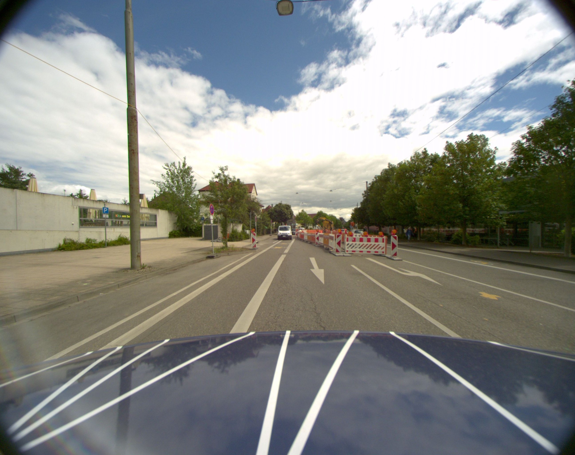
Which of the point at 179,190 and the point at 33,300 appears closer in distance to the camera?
the point at 33,300

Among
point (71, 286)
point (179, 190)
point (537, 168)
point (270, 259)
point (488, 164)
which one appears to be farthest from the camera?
point (179, 190)

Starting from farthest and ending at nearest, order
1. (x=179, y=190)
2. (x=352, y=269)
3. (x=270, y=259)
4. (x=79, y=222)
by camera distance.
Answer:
(x=179, y=190)
(x=79, y=222)
(x=270, y=259)
(x=352, y=269)

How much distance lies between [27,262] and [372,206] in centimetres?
3206

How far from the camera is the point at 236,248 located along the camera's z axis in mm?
15367

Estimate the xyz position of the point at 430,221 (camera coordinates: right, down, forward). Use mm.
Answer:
(14430, -886, 20622)

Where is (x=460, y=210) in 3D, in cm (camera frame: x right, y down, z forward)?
(1240, -137, 1458)

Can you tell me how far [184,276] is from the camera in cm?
745

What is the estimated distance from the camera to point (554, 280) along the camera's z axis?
699 cm

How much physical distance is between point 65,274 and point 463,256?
18566mm

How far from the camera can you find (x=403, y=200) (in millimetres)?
22519

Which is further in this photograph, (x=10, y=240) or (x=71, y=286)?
(x=10, y=240)

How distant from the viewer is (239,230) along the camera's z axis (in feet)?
79.9

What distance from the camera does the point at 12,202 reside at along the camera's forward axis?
1071 centimetres

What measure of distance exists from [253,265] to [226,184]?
6.79 m

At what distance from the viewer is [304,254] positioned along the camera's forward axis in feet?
43.4

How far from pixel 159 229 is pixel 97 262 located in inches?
584

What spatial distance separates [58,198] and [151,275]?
11854 mm

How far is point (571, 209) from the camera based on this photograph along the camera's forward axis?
32.6 feet

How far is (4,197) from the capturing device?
10429 mm

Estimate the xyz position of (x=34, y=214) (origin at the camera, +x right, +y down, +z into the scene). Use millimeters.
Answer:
(-14634, -903, 11603)

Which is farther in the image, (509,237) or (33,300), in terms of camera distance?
(509,237)

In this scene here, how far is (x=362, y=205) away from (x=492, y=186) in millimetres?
21578
